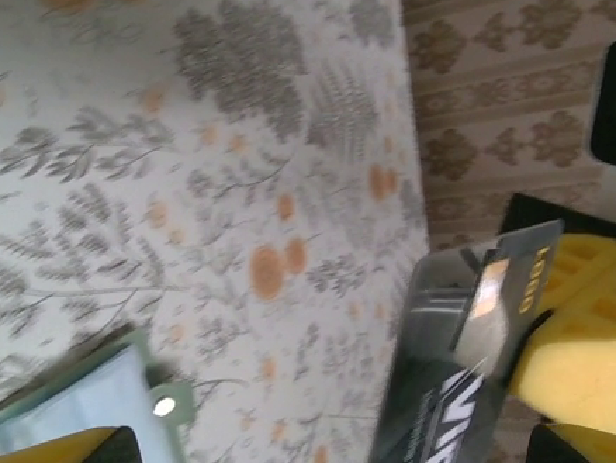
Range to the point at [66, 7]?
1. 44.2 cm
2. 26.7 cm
2
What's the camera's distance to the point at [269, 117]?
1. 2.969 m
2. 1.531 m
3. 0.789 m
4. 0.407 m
4
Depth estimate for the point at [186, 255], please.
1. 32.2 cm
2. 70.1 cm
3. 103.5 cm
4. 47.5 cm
1
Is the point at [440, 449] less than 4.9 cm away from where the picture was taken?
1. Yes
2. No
2
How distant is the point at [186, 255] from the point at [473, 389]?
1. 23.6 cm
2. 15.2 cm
1
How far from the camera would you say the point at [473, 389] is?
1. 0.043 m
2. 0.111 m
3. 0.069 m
2
